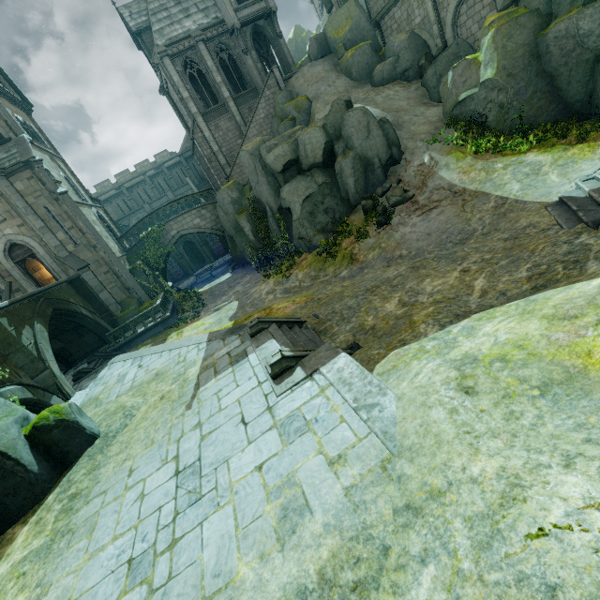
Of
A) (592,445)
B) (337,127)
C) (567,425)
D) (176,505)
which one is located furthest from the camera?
(337,127)

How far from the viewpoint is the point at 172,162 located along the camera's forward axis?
43.4 meters

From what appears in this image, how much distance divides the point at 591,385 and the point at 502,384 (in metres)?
0.85

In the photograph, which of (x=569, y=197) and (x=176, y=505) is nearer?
(x=176, y=505)

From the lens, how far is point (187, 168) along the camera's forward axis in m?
43.8

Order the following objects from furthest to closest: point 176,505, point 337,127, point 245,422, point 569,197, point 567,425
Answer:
point 337,127 > point 569,197 > point 245,422 > point 176,505 > point 567,425

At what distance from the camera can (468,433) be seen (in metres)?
3.72

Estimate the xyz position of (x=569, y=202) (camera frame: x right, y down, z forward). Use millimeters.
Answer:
(8205, -2982, 9133)

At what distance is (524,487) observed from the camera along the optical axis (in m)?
2.75

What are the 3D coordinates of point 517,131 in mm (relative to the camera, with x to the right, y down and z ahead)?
(10315, -7998, 14258)

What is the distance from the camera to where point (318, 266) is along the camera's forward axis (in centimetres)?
1731

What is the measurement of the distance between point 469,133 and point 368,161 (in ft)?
16.9

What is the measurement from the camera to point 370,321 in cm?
905

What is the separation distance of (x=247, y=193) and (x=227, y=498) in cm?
2296

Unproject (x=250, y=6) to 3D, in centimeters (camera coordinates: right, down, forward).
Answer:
(-426, -2544, 2597)

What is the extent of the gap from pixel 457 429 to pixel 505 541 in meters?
1.38

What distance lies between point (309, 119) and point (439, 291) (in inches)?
833

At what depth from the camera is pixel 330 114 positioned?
17.0 metres

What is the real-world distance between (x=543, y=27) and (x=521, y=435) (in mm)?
18364

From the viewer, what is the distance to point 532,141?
43.9ft

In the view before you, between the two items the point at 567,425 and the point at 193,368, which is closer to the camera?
the point at 567,425

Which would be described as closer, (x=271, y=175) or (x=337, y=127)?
(x=337, y=127)

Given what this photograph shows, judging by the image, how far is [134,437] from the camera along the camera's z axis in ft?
26.8
